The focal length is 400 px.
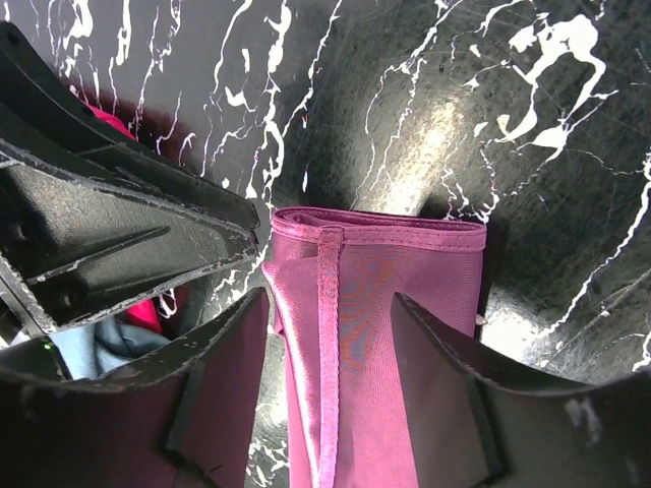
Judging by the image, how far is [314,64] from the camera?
178mm

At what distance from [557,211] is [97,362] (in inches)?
11.97

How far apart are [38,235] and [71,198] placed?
0.020 m

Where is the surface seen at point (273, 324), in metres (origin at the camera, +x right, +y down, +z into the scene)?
(-0.034, 0.046, 0.239)

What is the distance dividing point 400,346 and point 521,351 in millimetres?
62

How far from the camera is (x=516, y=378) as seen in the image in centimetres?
6.9

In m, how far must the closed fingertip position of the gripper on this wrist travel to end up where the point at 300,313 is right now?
0.019

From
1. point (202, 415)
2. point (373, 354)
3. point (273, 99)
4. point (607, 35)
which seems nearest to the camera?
point (202, 415)

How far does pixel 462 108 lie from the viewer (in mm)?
147

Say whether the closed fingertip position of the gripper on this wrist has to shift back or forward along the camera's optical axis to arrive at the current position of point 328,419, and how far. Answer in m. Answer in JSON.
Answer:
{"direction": "forward", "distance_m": 0.037}

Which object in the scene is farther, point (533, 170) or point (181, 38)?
point (181, 38)

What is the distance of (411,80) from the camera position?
15.5cm

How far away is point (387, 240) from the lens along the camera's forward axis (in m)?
0.147

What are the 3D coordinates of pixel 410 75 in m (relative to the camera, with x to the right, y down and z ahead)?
(0.032, -0.067, 0.155)

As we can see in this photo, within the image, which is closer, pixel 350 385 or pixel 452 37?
pixel 452 37

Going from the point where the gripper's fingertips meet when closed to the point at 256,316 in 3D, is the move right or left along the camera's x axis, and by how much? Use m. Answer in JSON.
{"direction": "left", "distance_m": 0.022}

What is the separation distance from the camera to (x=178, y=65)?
231mm

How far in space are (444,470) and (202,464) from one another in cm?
4.8

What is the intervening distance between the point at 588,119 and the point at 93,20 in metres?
0.307

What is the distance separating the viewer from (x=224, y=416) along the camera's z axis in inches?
3.63

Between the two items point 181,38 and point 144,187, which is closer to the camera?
point 144,187

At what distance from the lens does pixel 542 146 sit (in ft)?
0.442

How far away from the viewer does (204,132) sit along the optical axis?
23.2 cm

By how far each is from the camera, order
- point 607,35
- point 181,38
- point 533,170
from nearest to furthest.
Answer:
point 607,35 → point 533,170 → point 181,38

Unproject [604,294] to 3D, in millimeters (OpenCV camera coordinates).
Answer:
(94, 16, 135)

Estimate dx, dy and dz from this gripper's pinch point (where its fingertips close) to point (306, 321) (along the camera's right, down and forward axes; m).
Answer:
(-0.008, 0.011, 0.016)

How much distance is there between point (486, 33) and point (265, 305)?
0.407ft
